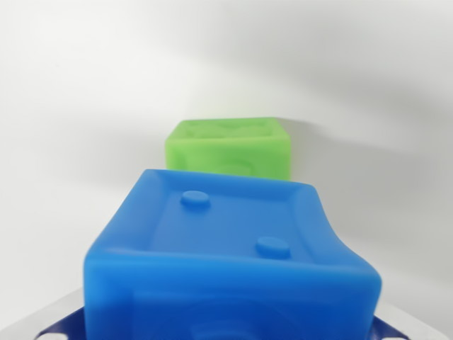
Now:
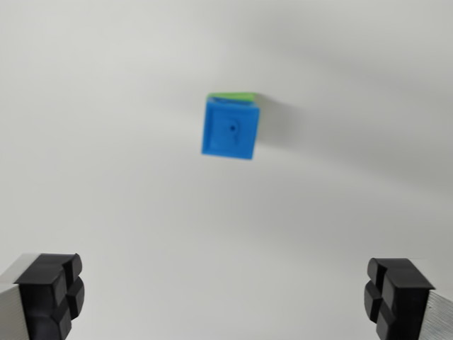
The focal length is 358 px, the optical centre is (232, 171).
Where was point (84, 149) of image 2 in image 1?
out of view
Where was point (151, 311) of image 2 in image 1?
out of view
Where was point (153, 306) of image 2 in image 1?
out of view
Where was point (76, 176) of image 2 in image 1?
out of view
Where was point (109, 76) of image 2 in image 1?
out of view
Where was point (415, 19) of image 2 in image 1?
out of view
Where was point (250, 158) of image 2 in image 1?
out of view
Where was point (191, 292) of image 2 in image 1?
out of view
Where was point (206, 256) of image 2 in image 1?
out of view
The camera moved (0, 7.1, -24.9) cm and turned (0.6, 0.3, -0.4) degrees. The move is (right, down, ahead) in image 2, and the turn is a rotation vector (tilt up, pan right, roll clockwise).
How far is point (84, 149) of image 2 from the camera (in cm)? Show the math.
In image 1: out of view, so can't triangulate
Depth by eye ≈ 47.2 cm
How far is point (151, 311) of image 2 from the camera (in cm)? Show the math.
In image 1: out of view, so can't triangulate
Depth by eye ≈ 54.5 cm
